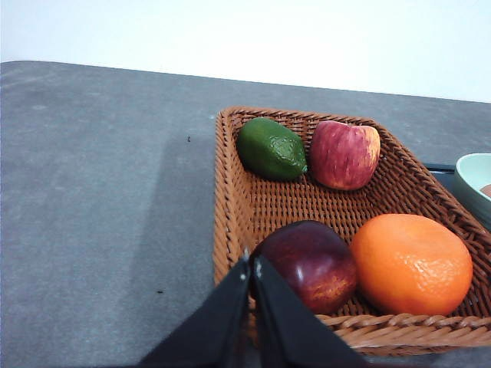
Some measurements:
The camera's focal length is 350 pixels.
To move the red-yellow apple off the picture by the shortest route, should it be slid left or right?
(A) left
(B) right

B

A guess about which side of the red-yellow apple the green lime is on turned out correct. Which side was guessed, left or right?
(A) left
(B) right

A

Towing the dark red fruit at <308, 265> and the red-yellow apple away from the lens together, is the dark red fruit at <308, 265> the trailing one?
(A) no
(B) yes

B

